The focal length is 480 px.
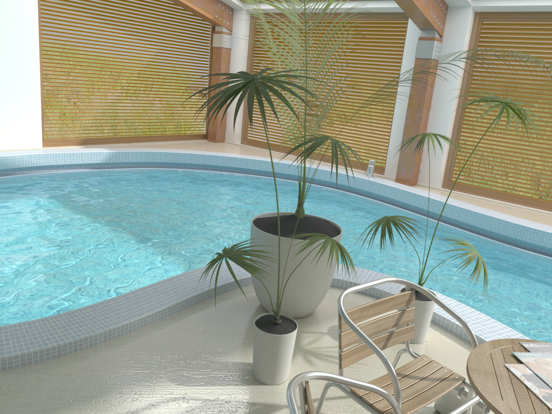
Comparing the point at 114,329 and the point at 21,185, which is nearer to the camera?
the point at 114,329

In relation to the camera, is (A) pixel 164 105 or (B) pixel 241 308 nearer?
(B) pixel 241 308

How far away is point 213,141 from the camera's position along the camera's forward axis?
11530 millimetres

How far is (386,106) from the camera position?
943cm

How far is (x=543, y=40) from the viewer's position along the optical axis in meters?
7.61

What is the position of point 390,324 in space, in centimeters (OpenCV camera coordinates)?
(56, 58, 235)

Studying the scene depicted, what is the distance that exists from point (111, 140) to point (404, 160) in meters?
5.85

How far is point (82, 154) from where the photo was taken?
27.3 feet

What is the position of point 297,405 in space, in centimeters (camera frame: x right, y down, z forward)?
(6, 58, 140)

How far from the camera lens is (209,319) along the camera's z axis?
330cm

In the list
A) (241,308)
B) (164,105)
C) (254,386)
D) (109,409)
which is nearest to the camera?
(109,409)

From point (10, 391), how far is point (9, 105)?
6941 mm

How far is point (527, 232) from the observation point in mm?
6313

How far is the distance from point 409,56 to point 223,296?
21.4ft

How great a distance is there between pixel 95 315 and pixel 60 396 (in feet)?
2.27

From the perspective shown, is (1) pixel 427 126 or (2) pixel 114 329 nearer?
(2) pixel 114 329

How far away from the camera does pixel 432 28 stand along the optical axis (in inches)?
308

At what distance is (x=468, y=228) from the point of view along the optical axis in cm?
706

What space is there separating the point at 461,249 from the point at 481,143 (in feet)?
20.2

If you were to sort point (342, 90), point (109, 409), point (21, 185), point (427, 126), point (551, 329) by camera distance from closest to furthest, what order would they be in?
1. point (109, 409)
2. point (551, 329)
3. point (21, 185)
4. point (427, 126)
5. point (342, 90)

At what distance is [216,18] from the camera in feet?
34.8

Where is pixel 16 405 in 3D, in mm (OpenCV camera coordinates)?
(-1262, 963, 2324)

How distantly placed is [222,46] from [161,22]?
1404mm
